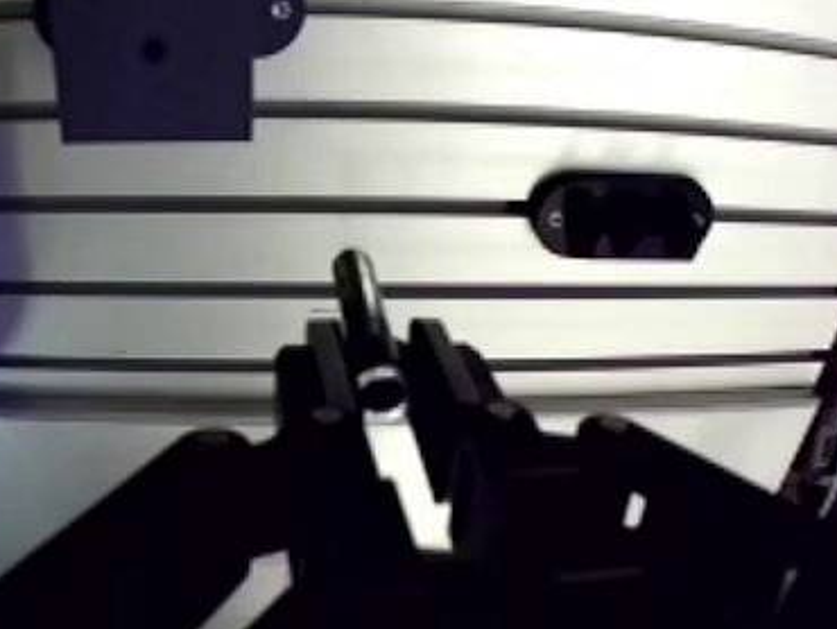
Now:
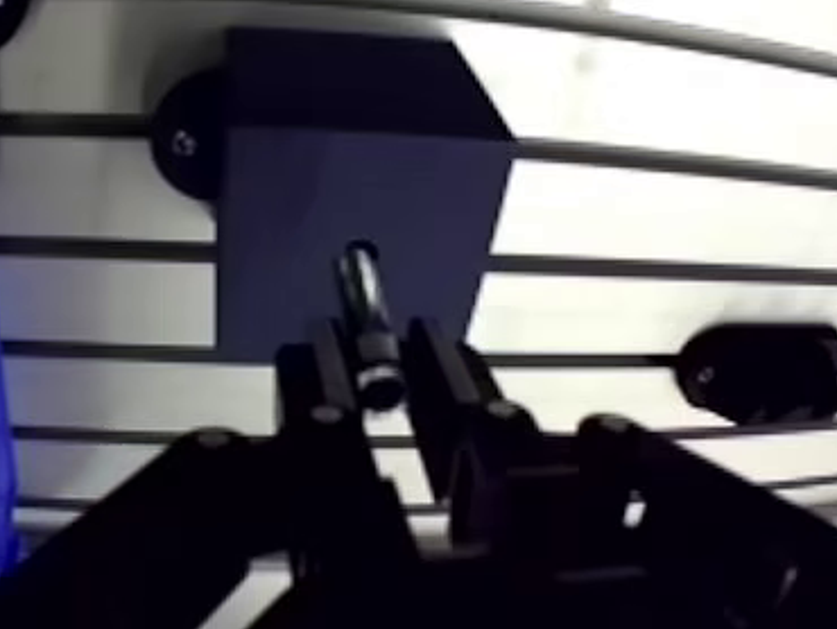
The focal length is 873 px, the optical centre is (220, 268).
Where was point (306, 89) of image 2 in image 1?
out of view
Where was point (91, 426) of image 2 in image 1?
[19, 279]
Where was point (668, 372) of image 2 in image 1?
[522, 220]
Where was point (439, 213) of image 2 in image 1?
[203, 14]
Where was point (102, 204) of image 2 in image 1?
[9, 76]
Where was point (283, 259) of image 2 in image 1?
[96, 58]
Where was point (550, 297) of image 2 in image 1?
[385, 142]
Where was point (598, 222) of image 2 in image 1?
[411, 69]
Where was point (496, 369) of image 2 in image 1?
[353, 216]
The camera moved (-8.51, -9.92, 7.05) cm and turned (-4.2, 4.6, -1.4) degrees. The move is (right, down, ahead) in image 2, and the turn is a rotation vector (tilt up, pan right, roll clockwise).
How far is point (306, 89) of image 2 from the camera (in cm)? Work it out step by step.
Match in image 1: out of view, so can't triangulate
Depth: about 22.9 cm
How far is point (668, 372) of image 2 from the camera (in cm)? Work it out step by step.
Match in image 1: (522, 220)
Lens distortion: too large to triangulate
Depth: about 35.9 cm
